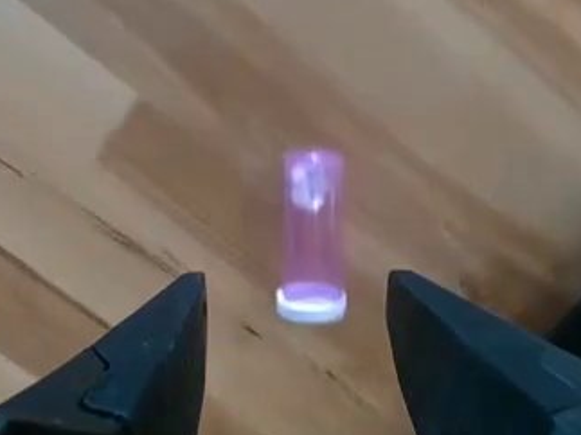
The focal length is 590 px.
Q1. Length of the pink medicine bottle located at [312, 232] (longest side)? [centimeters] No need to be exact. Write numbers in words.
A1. Seven centimetres

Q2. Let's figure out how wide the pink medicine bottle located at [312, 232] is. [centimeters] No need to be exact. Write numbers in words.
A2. Two centimetres

